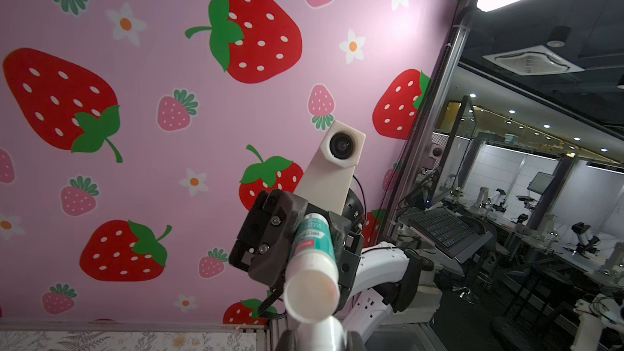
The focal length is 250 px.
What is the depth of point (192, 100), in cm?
53.5
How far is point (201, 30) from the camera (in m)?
0.497
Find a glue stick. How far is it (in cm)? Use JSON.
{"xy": [319, 262], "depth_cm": 9.7}
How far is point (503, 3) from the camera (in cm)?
49.1
